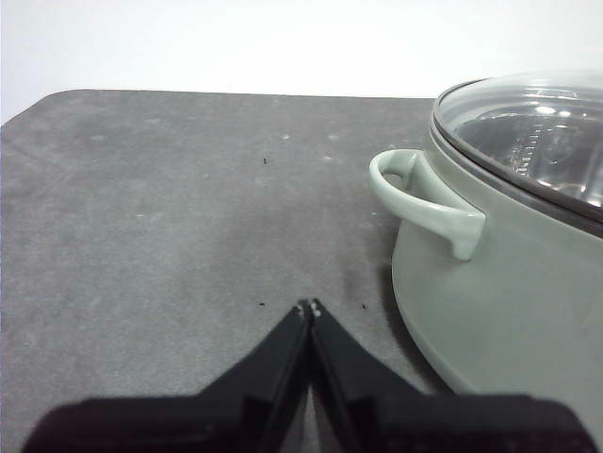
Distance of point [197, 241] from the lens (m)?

roughly 0.364 metres

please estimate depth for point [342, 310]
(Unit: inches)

roughly 11.9 inches

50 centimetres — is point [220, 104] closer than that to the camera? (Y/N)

N

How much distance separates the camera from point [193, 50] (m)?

roughly 0.683 metres

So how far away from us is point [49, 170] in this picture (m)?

roughly 0.458 metres

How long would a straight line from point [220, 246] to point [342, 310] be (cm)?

roughly 11.9 centimetres

